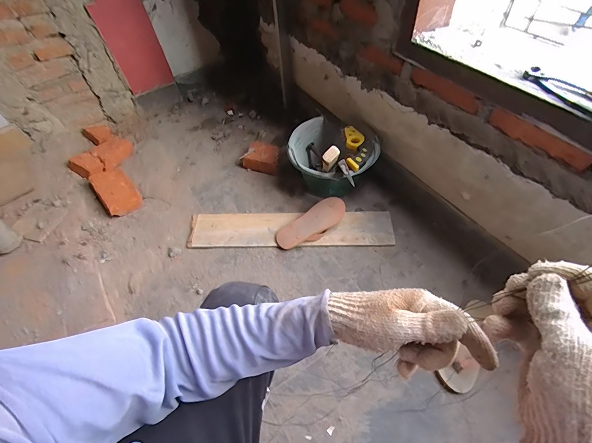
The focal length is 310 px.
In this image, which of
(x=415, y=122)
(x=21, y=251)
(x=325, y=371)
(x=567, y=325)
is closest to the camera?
(x=567, y=325)

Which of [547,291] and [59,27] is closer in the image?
[547,291]

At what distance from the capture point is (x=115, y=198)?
99.0cm

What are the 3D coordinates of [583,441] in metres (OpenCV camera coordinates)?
(0.172, 0.132, 0.183)

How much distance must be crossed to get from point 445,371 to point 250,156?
0.849 m

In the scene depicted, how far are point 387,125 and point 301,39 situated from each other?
46.1 cm

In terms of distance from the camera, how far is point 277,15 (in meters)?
1.085

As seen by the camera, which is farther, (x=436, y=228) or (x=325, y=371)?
(x=436, y=228)

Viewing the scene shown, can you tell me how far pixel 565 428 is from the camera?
0.192 metres

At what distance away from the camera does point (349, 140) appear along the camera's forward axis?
3.006 feet

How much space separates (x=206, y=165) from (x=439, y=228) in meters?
0.831

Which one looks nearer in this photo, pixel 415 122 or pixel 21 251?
pixel 415 122

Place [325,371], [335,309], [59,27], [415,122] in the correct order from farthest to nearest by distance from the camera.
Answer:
[59,27], [415,122], [325,371], [335,309]

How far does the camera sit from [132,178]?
1.143 meters

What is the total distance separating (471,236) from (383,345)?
67.8 centimetres

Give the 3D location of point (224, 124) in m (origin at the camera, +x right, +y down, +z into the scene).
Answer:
(-0.300, -0.403, 1.303)

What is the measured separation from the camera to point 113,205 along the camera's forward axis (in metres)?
0.978

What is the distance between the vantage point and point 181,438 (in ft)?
1.166

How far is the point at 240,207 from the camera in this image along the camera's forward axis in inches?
40.34

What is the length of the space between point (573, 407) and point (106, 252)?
1.002 m

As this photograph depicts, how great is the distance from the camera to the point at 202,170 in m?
1.145

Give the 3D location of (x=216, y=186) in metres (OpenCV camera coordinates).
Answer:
(-0.283, -0.121, 1.090)

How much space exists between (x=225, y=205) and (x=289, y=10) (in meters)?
0.694
